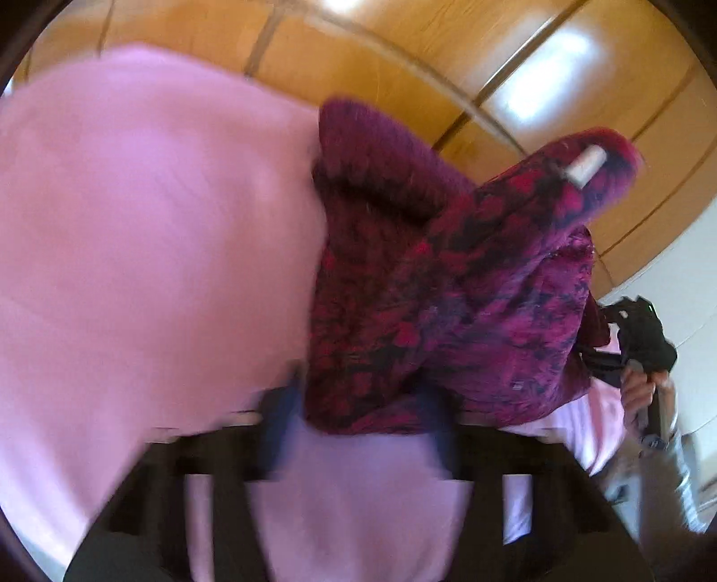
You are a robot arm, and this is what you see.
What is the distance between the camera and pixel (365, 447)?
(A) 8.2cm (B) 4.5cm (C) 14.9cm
C
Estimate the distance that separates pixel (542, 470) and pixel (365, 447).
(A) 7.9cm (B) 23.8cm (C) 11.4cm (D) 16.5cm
C
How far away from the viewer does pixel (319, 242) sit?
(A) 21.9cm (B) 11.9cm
A
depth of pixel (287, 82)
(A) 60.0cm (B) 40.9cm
B
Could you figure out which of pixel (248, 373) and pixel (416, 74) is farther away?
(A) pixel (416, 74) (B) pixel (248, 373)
A
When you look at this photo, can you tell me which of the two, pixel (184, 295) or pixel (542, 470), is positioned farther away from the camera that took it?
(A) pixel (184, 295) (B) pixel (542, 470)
A
